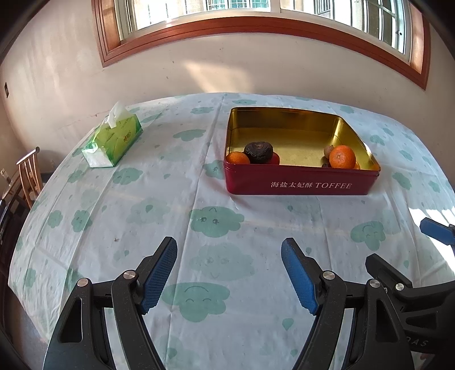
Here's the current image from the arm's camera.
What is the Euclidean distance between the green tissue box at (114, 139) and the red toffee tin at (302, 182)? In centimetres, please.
A straight line from the green tissue box at (114, 139) to the red toffee tin at (302, 182) would be 34.9 centimetres long.
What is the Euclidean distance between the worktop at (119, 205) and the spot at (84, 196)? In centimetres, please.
A straight line from the worktop at (119, 205) to the spot at (84, 196) would be 11.2 centimetres long.
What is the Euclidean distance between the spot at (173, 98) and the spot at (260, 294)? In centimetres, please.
A straight line from the spot at (173, 98) to the spot at (260, 294) would be 59.6 centimetres long.
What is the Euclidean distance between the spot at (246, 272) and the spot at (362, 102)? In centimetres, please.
A straight line from the spot at (246, 272) to the spot at (362, 102) would be 78.3 centimetres long.
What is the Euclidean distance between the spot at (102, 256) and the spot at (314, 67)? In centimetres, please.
A straight line from the spot at (102, 256) to the spot at (314, 67) would be 78.2 centimetres long.
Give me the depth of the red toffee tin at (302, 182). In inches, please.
The estimated depth of the red toffee tin at (302, 182) from the camera is 8.3 inches.
